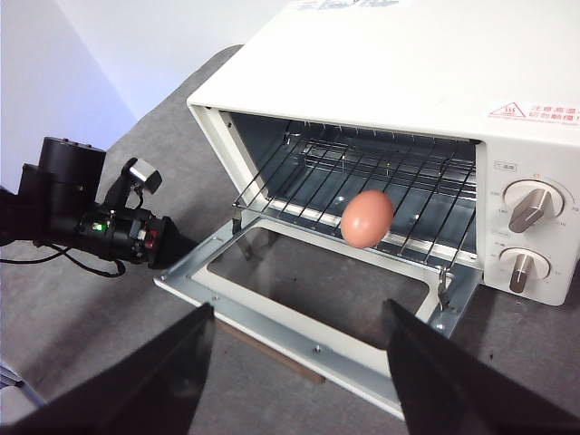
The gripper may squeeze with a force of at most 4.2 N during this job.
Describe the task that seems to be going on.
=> A robot seems to be putting a reddish item into a toaster oven or taking it out.
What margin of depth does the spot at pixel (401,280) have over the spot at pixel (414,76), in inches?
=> 4.4 inches
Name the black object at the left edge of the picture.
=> A robot arm
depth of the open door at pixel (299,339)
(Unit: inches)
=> 14.0 inches
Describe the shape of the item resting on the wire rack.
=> It is rounded and egg-shaped.
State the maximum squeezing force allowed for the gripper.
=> 4.2 N
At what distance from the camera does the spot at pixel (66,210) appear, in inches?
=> 17.2 inches
